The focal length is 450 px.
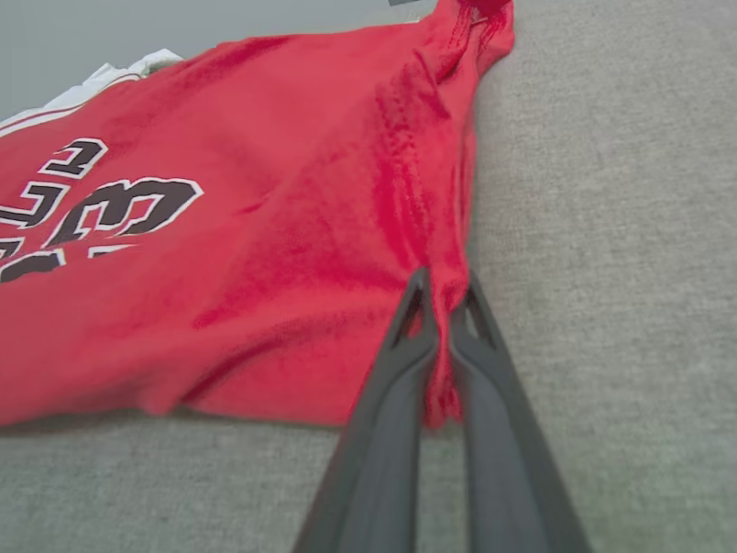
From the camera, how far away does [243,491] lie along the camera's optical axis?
0.127m

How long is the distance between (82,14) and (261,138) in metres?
0.653

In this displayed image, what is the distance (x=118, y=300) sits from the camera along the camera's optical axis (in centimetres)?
15.9

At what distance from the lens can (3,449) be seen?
168 mm

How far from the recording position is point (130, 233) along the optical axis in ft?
0.632

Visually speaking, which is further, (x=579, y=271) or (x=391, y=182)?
(x=391, y=182)

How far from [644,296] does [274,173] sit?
142 mm

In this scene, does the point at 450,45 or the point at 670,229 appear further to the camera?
the point at 450,45

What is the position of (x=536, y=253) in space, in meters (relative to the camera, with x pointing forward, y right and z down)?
(0.132, 0.052, -0.007)

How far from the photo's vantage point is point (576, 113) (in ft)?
0.530

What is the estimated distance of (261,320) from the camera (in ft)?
0.450

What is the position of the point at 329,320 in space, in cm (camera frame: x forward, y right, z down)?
(12.9, -1.1, 1.2)

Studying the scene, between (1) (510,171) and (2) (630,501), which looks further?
(1) (510,171)

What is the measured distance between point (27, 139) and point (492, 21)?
273 mm

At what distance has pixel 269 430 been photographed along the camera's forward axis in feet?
0.436

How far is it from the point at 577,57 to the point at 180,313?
0.191 meters

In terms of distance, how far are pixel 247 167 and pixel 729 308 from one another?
18.0 cm

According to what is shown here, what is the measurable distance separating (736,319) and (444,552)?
9.2 cm

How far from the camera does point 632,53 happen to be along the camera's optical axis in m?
0.173

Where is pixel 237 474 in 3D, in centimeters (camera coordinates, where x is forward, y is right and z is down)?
(13.0, -3.5, 5.4)

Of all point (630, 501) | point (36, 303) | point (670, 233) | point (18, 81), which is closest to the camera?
point (630, 501)

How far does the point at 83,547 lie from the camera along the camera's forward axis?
137mm

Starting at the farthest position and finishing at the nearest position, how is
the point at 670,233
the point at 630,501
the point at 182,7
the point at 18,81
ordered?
the point at 18,81 → the point at 182,7 → the point at 670,233 → the point at 630,501
